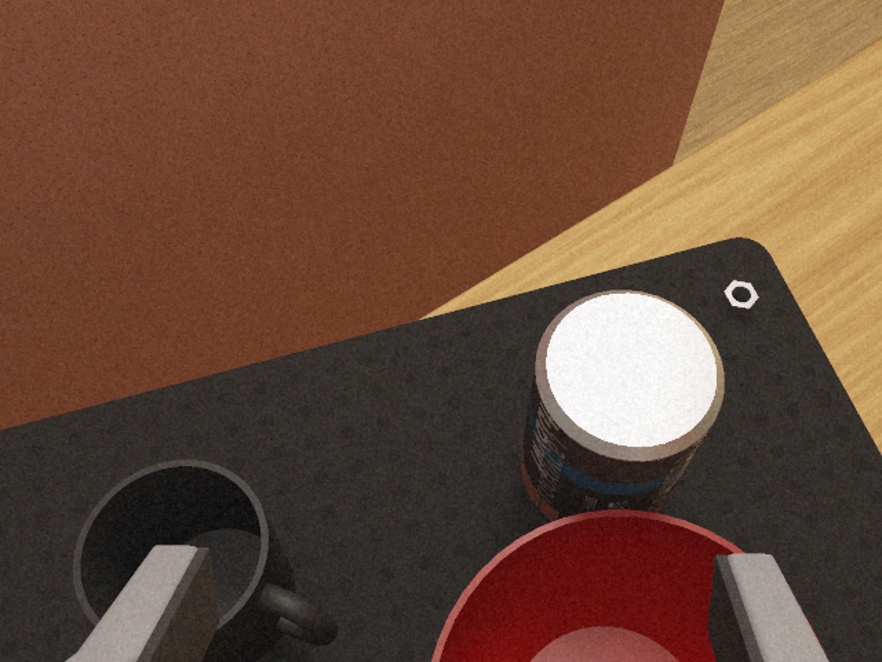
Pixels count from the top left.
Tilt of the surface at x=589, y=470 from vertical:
0°
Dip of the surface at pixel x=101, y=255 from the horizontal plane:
90°
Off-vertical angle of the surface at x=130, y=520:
2°
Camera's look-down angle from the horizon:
61°
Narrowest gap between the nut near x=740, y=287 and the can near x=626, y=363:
8.0 cm
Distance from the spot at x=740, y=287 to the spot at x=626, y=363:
16.7 cm
